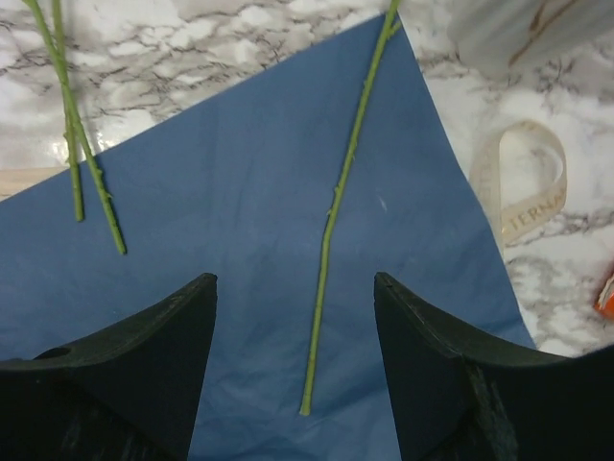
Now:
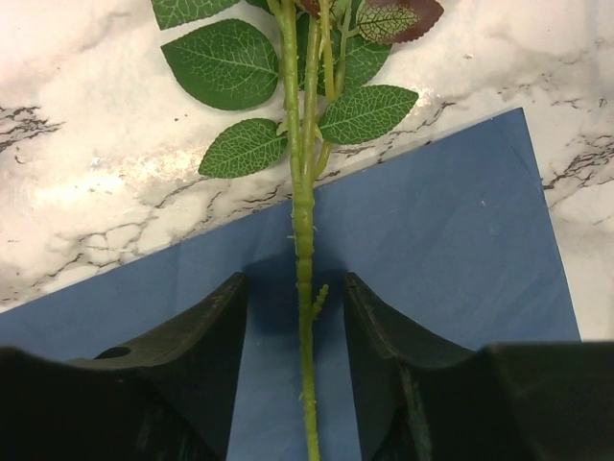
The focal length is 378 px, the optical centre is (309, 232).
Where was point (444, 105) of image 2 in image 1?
[350, 10]
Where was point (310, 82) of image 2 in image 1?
out of view
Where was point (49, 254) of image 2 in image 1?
[120, 30]
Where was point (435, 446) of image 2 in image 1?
on the gripper
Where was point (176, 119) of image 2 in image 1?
out of view
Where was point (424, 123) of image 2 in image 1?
[338, 17]
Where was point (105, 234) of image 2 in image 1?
[154, 28]
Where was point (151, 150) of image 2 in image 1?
out of view
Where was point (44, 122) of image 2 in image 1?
out of view
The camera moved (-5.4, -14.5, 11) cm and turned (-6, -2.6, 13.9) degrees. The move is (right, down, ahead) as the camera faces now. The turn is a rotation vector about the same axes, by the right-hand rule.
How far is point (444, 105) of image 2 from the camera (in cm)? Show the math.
Same point in image 1: (350, 10)
Lens distortion: small
With the camera's turn undone = (350, 10) rotated by (6, 2.6, -13.9) degrees = (307, -53)
Disparity in y = -53 - 105 = -158 px
Pixels from centre = -53 - 232 = -285 px
Depth = (focal length * move down - pixels from centre * move ahead) / disparity = (378 * (-14.5) - (-285) * 11) / (-158) = (-5481 - (-3135)) / (-158) = -2346 / (-158) = 14.8 cm
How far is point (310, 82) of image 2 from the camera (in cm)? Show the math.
Same point in image 1: out of view, so can't triangulate
Estimated depth ~ 13.1 cm
